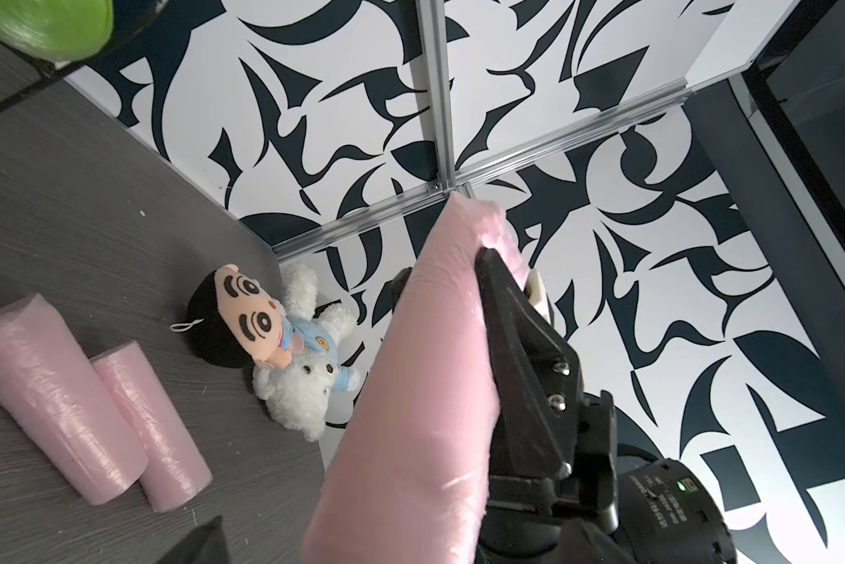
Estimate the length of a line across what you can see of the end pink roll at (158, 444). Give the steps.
Physical size ≈ 14.0 cm
Edges: (111, 349), (187, 501)
Size in the image = √((187 − 111)² + (501 − 349)²) = 170 px
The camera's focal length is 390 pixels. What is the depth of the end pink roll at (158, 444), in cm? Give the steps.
Depth = focal length × physical size ÷ size in the image = 390 × 14.0 ÷ 170 = 32.1 cm
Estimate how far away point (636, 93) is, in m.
0.830
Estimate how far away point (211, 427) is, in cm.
47.4
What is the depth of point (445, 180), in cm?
86.4
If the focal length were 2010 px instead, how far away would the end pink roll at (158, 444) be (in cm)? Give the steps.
Depth = focal length × physical size ÷ size in the image = 2010 × 14.0 ÷ 170 = 165.5 cm
